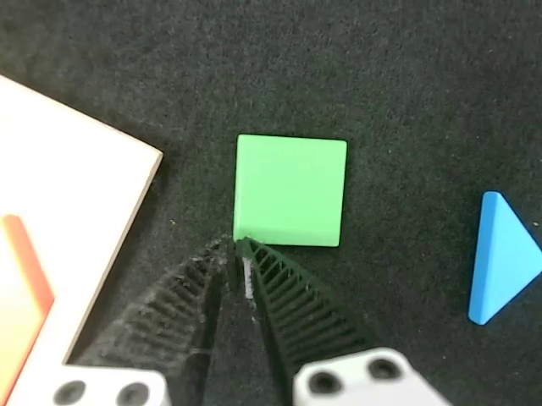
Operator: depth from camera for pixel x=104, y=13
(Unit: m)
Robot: 0.12 metres
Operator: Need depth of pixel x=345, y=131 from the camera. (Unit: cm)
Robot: 13 centimetres
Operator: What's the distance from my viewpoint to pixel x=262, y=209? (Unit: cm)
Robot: 13 centimetres
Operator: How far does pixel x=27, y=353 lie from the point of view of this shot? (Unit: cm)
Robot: 13 centimetres
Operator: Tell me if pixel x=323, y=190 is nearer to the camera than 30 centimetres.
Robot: Yes
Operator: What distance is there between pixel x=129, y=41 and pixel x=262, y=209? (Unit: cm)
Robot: 7 centimetres
